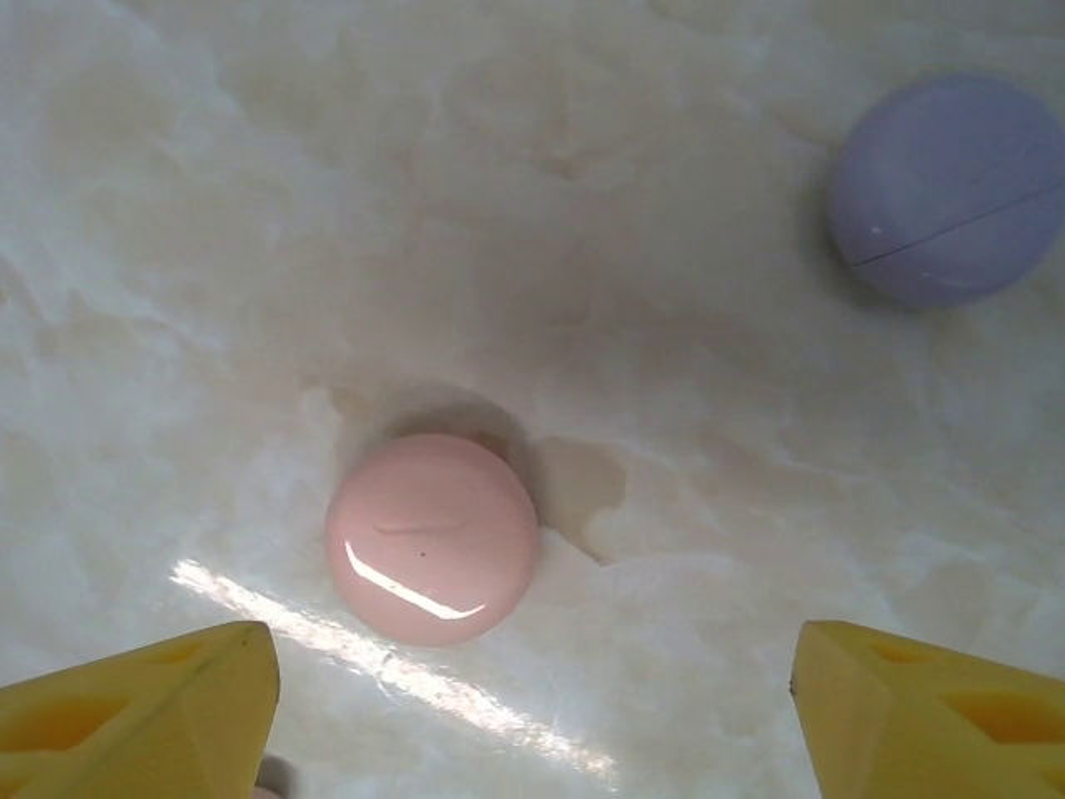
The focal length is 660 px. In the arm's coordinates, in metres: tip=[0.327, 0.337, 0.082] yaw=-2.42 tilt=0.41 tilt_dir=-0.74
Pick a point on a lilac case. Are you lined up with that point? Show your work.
Lilac case: at (952, 187)
Spot straight below the gripper: (547, 545)
Error right in the picture ~ 0.086 m
Error up in the picture ~ 0.079 m
Picture right, in the arm's axes = (cos(yaw), sin(yaw)) = (cos(-2.42), sin(-2.42)) = (-0.751, -0.661)
Picture up, in the arm's axes = (-sin(yaw), cos(yaw)) = (0.661, -0.751)
Move = error right * picture right + error up * picture up = 0.086 * (-0.751, -0.661) + 0.079 * (0.661, -0.751) = (-0.012, -0.116) m
Target = tip + move = (0.327, 0.337) + (-0.012, -0.116) = (0.315, 0.221) m
Distance to move = sqrt((-0.012)**2 + (-0.116)**2) = 0.117 m
Lined up (within 0.02 m)? 0.117 >= 0.02, so no
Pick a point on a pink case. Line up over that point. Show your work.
Pink case: at (433, 538)
Spot straight below the gripper: (547, 545)
Error right in the picture ~ -0.025 m
Error up in the picture ~ 0.003 m
Picture right, in the arm's axes = (cos(yaw), sin(yaw)) = (cos(-2.42), sin(-2.42)) = (-0.751, -0.661)
Picture up, in the arm's axes = (-sin(yaw), cos(yaw)) = (0.661, -0.751)
Move = error right * picture right + error up * picture up = -0.025 * (-0.751, -0.661) + 0.003 * (0.661, -0.751) = (0.021, 0.014) m
Target = tip + move = (0.327, 0.337) + (0.021, 0.014) = (0.348, 0.351) m
Distance to move = sqrt(0.021**2 + 0.014**2) = 0.025 m
Lined up before moving (within 0.02 m)? 0.025 >= 0.02, so no
